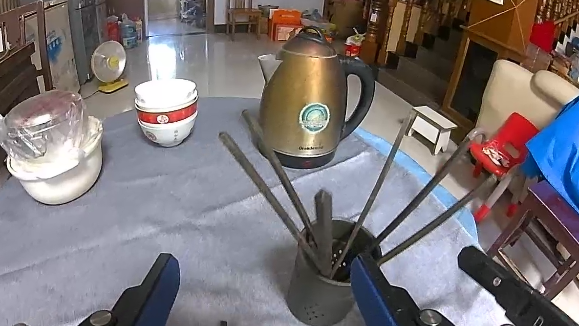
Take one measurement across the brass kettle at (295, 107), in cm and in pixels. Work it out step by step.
Real span ≈ 19.5 cm
Edges: (267, 144), (337, 54)
Span in the image = sqrt((337 - 267)^2 + (144 - 54)^2) = 114 px
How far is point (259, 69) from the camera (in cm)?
288.9
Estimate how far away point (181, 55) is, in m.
3.211
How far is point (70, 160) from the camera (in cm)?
36.7
